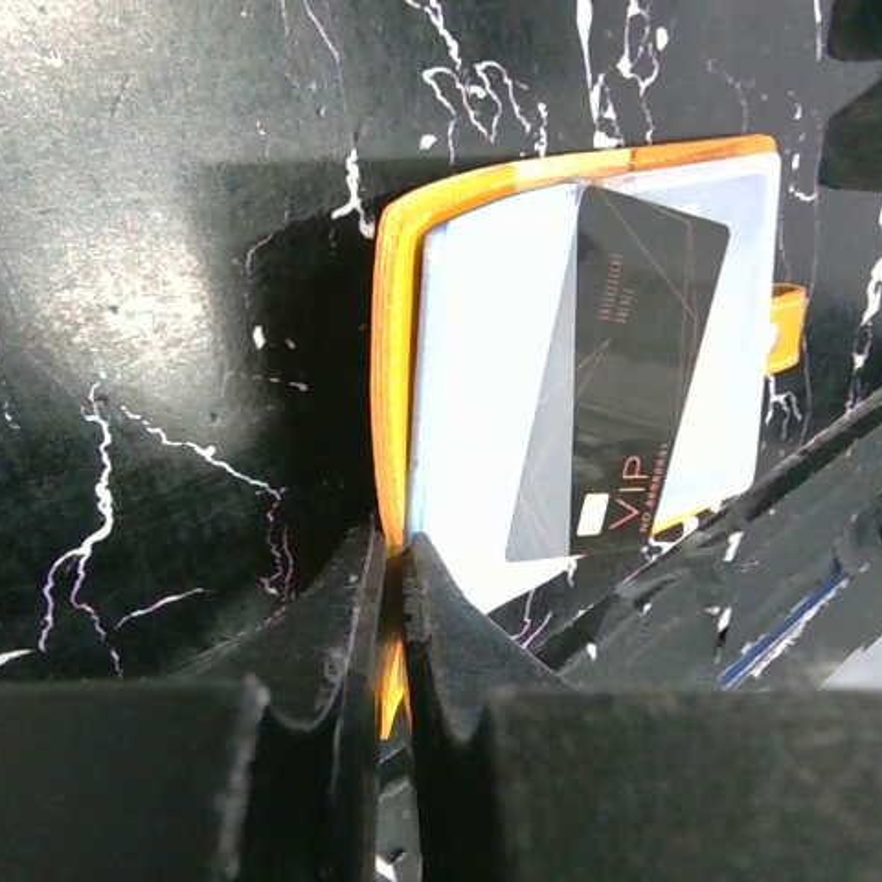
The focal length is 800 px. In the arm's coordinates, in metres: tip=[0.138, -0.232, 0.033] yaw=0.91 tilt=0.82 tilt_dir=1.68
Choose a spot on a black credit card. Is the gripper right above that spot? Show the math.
Black credit card: at (647, 248)
Spot straight below the gripper: (331, 508)
Error right in the image ≈ 0.077 m
Error up in the image ≈ 0.050 m
Image right, in the arm's axes = (cos(yaw), sin(yaw)) = (cos(0.91), sin(0.91)) = (0.614, 0.790)
Image up, in the arm's axes = (-sin(yaw), cos(yaw)) = (-0.790, 0.614)
Move = error right * image right + error up * image up = 0.077 * (0.614, 0.790) + 0.050 * (-0.790, 0.614) = (0.008, 0.092) m
Goal = tip + move = (0.138, -0.232) + (0.008, 0.092) = (0.146, -0.140) m
Distance to move = sqrt(0.008^2 + 0.092^2) = 0.092 m
Lined up (within 0.02 m)? 0.092 >= 0.02, so no
